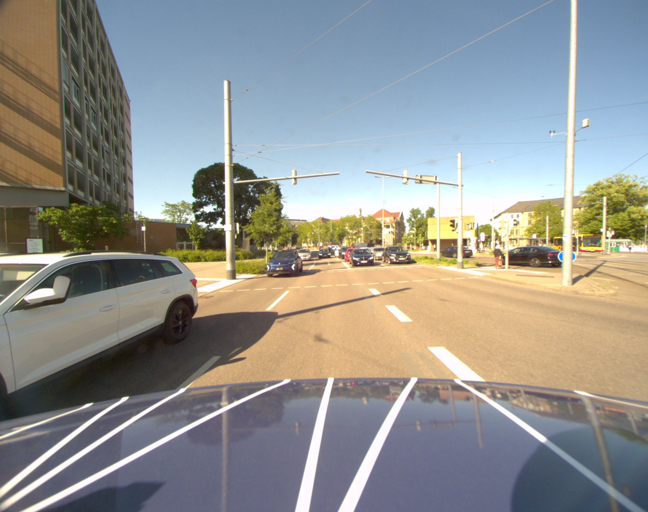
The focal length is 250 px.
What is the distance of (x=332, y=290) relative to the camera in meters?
10.3

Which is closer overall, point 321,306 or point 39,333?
point 39,333

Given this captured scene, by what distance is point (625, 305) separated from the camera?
6078 mm

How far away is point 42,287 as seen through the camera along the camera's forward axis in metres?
2.69

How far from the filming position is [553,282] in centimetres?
916

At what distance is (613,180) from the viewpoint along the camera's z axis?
65.5 m

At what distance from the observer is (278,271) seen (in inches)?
556

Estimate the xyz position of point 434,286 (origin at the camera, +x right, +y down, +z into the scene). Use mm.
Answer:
(4641, 1268, 10104)

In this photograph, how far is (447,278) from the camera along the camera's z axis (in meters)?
12.3

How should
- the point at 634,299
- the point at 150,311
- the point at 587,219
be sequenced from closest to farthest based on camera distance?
the point at 150,311, the point at 634,299, the point at 587,219

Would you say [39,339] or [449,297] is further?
[449,297]

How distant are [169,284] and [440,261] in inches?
839

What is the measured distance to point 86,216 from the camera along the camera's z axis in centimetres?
2597

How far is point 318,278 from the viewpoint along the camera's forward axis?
14.4m

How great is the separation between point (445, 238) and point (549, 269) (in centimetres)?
3879

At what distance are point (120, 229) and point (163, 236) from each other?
6626 millimetres

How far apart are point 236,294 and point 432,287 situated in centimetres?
806

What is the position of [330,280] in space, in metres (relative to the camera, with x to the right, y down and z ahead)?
(0.39, 1.31, 13.00)

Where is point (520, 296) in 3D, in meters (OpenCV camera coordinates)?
(6.27, 1.27, 7.62)

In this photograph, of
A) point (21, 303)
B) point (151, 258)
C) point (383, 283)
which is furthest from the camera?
point (151, 258)

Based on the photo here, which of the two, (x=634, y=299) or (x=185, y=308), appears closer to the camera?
(x=185, y=308)

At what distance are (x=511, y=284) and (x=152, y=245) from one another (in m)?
38.2

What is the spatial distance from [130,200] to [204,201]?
17.1m
